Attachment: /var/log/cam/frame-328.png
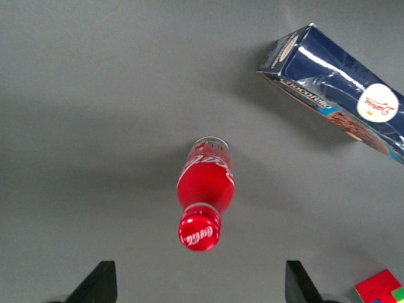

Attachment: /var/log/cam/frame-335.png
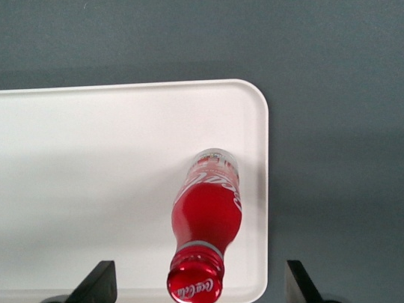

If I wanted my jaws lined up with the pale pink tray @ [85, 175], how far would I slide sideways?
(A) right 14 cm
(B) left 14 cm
(B)
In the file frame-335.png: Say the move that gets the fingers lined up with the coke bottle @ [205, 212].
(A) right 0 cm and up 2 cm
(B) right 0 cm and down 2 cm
(A)
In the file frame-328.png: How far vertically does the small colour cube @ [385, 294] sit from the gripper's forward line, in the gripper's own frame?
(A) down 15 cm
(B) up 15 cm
(A)
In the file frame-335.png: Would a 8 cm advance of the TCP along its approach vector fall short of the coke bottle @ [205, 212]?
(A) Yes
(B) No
(B)
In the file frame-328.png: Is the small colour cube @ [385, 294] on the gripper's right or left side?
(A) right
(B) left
(A)
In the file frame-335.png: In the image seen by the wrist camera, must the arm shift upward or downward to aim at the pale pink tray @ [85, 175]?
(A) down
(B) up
(B)
